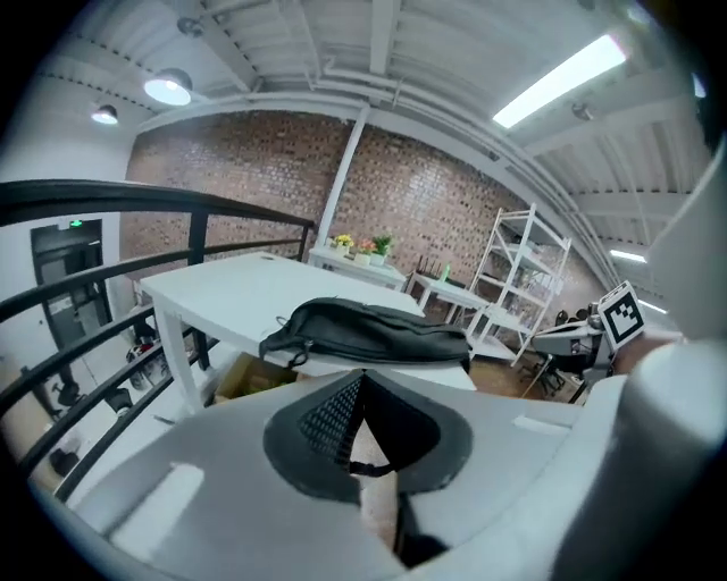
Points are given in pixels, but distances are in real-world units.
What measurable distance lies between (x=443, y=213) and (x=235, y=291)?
2326 millimetres

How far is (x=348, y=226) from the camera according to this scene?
2.050 meters

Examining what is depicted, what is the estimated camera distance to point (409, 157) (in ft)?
5.885

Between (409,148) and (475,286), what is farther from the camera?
(475,286)

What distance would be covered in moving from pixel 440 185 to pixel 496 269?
1502 mm

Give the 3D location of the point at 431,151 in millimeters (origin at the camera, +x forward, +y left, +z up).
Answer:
(1761, -851, 1751)

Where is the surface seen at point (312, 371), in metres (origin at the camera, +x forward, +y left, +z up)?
(0.276, 0.089, -0.145)

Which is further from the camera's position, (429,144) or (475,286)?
(475,286)

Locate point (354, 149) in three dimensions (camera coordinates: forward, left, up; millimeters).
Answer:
(1760, 111, 1710)

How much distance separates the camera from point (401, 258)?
2.170m

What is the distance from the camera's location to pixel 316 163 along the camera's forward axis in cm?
180.9

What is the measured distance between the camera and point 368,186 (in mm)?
1909

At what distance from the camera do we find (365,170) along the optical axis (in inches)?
72.84

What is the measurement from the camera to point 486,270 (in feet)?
7.307

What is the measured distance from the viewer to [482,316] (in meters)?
2.333

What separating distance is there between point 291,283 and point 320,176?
190.6 cm

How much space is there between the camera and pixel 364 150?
1769mm

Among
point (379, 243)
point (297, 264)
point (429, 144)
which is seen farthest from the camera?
point (429, 144)

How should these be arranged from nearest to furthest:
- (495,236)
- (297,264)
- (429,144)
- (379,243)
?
(297,264) < (379,243) < (429,144) < (495,236)

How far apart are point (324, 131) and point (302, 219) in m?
1.275

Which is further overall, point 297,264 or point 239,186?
point 239,186

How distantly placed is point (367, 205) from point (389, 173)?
497 mm

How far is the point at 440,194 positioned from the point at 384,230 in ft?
2.870
